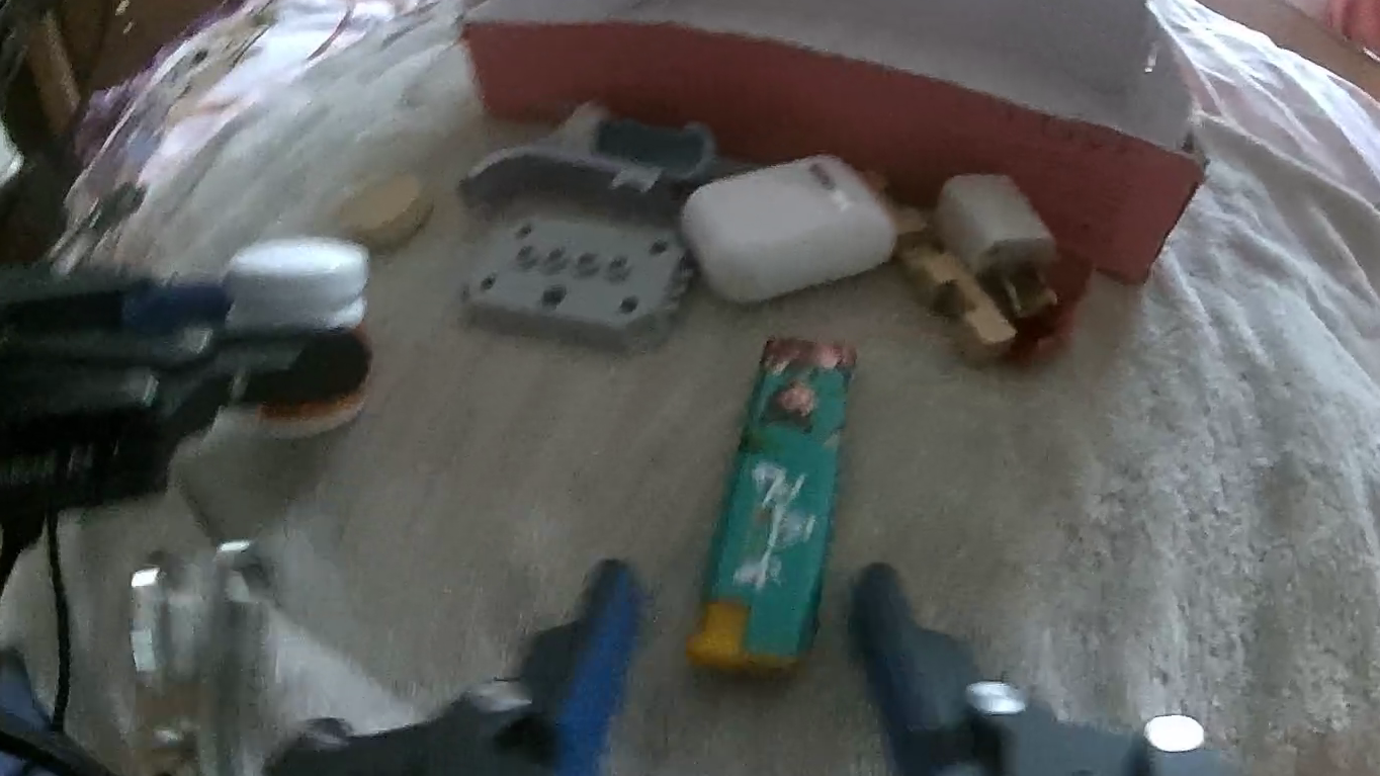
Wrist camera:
Not the length, the width: how wide is the green lighter?
2.3 cm.
How far into the scene is the green lighter, counting from the camera?
12.3 cm.
